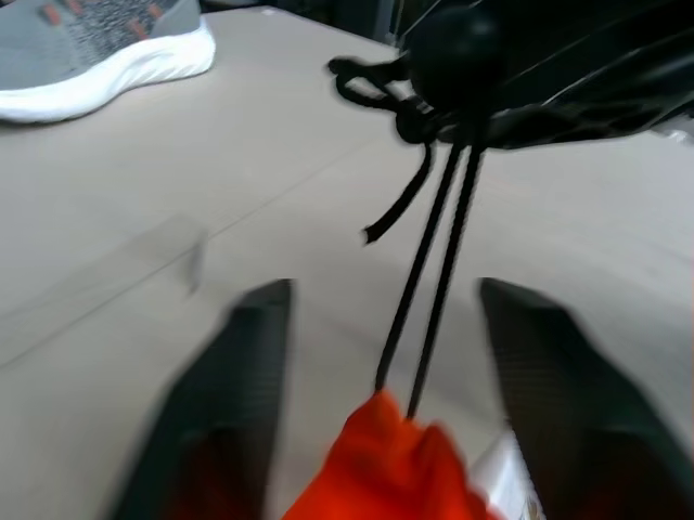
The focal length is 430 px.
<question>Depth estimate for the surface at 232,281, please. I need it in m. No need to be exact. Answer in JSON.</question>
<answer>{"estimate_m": 0.23}</answer>
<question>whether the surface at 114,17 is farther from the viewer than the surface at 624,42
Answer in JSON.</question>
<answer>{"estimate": true}</answer>
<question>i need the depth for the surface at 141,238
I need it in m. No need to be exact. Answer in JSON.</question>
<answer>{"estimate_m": 0.24}</answer>
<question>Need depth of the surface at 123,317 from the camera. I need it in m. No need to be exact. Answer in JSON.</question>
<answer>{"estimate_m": 0.20}</answer>
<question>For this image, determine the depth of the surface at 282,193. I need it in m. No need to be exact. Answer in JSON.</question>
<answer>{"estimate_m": 0.30}</answer>
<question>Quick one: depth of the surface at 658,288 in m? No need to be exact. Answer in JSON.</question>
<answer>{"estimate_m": 0.28}</answer>
